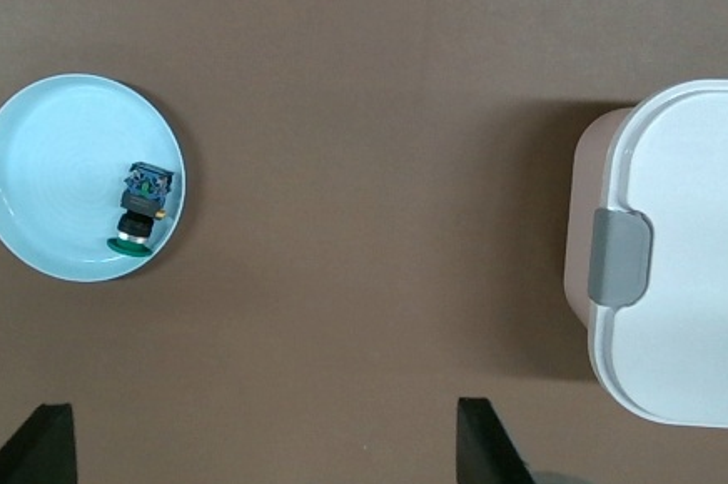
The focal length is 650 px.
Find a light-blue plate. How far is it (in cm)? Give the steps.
Position in the image: (47, 201)
Opposite edges: (81, 75), (81, 281)
Apparent span = 281 - 75 = 206 px
Physical span: about 18.4 cm
Depth = focal length * physical span / apparent span = 650 * 18.4 / 206 = 58.1 cm
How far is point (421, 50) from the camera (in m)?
0.565
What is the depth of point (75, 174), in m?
0.585
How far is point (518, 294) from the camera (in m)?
0.589
